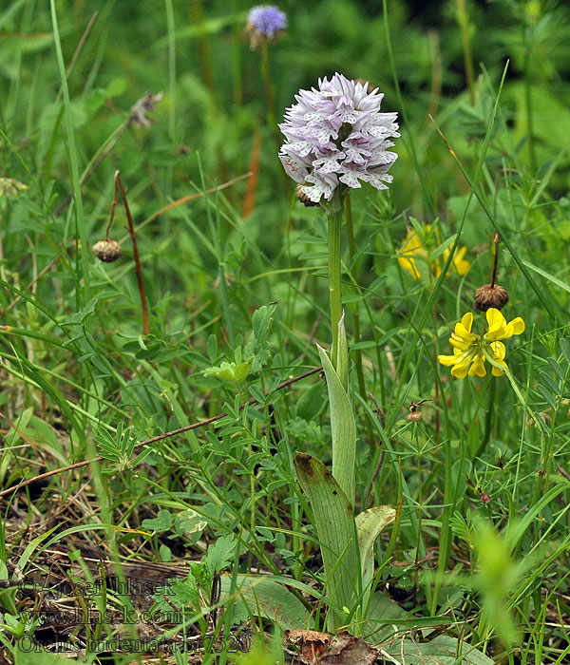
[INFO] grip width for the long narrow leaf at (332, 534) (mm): 11
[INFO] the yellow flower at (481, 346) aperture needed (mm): 25
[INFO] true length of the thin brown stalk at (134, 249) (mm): 58
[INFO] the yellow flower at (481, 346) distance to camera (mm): 321
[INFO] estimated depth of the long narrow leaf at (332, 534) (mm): 310
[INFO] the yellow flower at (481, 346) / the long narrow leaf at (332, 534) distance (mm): 70
